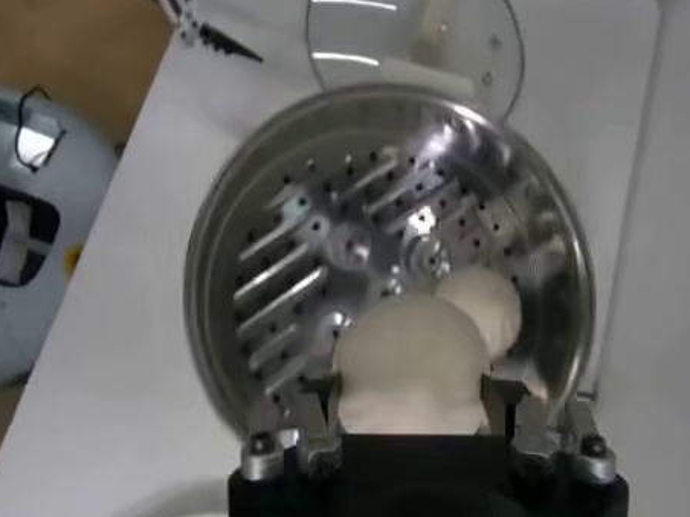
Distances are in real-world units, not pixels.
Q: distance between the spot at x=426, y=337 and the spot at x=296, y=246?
About 21.0 cm

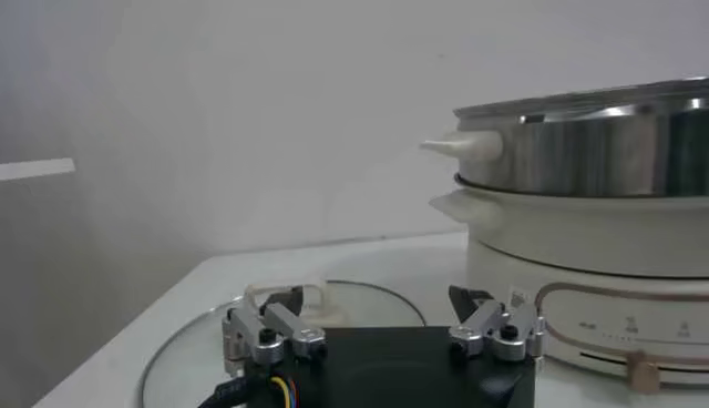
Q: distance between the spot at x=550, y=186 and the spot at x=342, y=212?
About 46.7 cm

